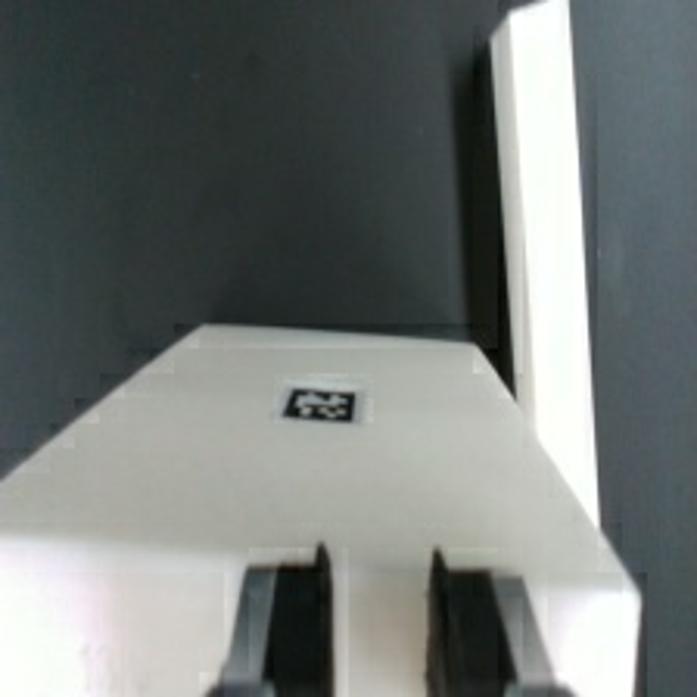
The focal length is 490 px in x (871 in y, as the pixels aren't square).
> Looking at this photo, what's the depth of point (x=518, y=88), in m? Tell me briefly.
The depth is 0.174 m.
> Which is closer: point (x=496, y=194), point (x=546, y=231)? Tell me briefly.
That would be point (x=546, y=231).
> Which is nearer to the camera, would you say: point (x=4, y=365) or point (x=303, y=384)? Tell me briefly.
It looks like point (x=303, y=384) is nearer.
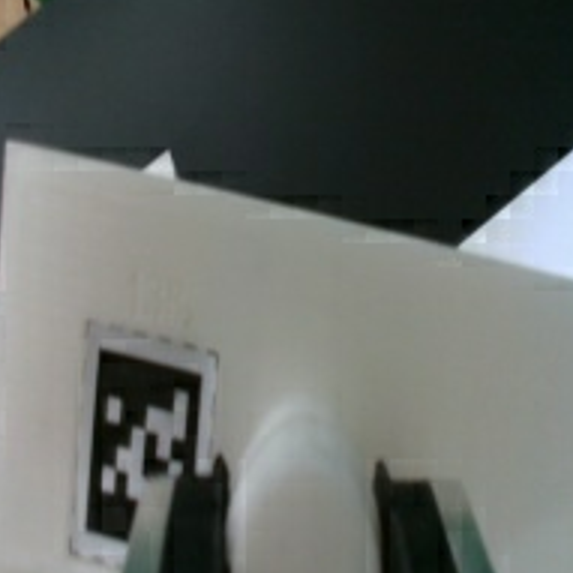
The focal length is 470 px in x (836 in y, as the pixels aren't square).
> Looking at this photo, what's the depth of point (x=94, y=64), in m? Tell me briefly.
The depth is 0.356 m.
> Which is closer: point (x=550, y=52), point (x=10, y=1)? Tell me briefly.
That would be point (x=550, y=52).
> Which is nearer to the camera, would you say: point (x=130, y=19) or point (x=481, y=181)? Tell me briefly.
It looks like point (x=481, y=181) is nearer.
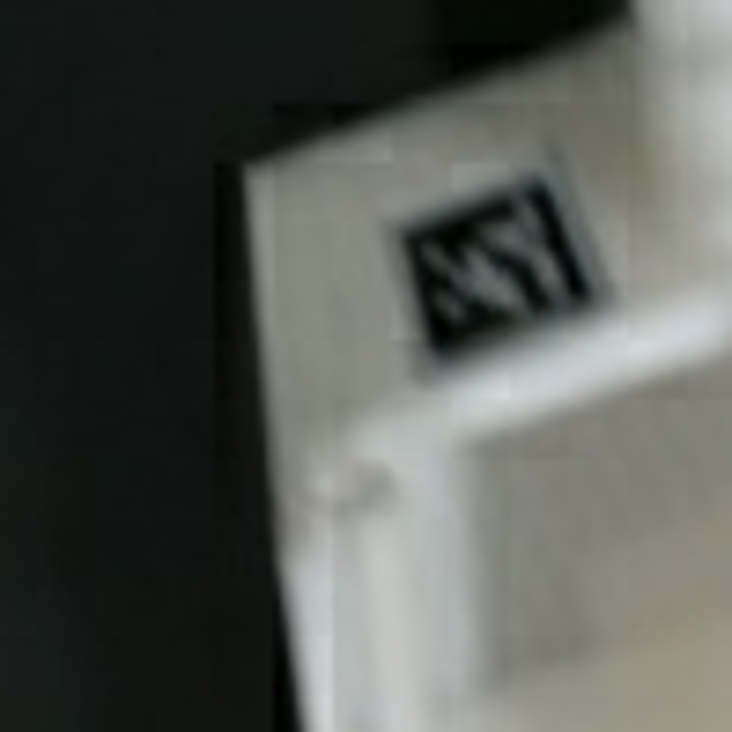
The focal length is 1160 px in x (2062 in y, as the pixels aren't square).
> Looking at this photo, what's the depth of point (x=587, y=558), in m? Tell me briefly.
The depth is 0.203 m.
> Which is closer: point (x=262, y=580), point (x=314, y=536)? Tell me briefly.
That would be point (x=314, y=536).
